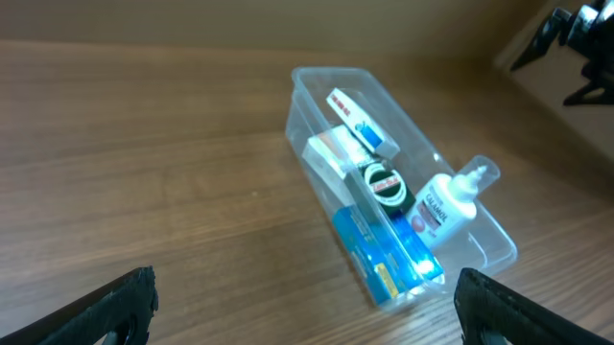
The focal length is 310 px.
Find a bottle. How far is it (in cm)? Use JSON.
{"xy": [444, 210], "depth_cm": 33.6}
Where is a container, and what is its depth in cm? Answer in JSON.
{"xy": [481, 247], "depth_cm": 34.0}
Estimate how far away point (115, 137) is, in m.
0.386
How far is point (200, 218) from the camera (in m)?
0.345
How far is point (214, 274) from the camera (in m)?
0.311
